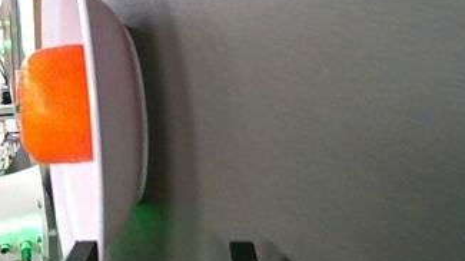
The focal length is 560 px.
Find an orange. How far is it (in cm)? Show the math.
Location: (56, 105)
Endpoints: (49, 47), (59, 163)
Size in pixels = √((59 − 49)² + (163 − 47)²) = 116 px
Real size ≈ 6.2 cm
Distance = focal length × real size / size in pixels = 560 × 6.2 / 116 = 29.9 cm
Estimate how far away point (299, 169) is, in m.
0.142
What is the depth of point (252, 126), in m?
0.167
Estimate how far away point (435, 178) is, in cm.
9.9
